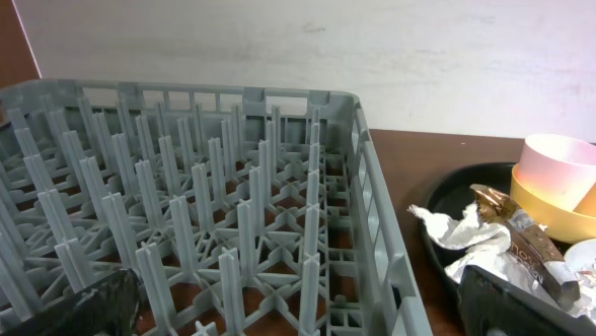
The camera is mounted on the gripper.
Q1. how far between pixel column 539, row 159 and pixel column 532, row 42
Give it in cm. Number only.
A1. 28.3

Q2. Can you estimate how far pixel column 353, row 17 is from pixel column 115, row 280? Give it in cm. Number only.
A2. 53.7

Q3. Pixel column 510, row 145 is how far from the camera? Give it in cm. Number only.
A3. 57.1

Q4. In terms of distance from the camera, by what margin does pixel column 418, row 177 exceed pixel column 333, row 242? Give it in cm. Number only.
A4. 13.6

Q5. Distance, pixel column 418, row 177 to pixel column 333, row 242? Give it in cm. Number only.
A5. 20.2

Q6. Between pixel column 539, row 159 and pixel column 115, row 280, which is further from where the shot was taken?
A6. pixel column 539, row 159

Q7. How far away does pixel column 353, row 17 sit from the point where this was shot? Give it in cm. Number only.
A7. 52.8

